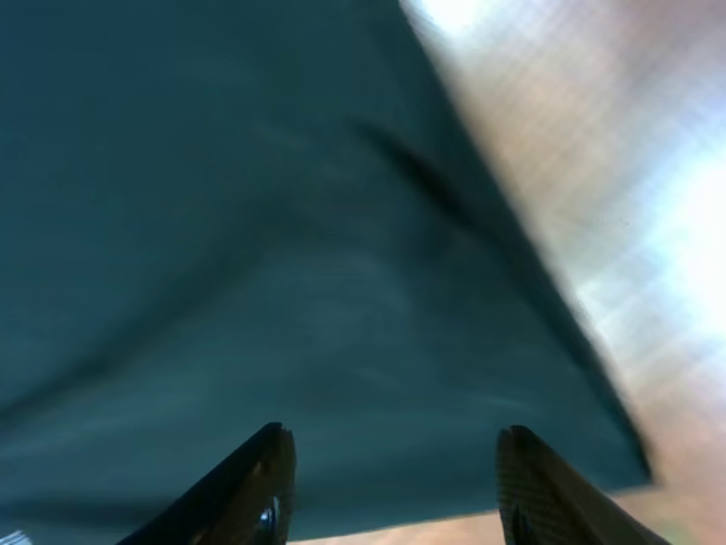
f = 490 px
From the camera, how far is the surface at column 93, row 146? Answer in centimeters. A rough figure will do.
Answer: The depth is 15cm.
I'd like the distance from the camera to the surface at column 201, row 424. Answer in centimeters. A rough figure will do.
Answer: I'd say 22cm.
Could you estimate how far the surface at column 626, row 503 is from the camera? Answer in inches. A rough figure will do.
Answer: Maybe 7in.
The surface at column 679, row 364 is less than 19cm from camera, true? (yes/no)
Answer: Yes
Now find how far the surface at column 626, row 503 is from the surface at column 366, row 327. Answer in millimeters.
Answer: ~118mm
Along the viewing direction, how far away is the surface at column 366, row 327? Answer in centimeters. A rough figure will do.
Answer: Around 16cm.
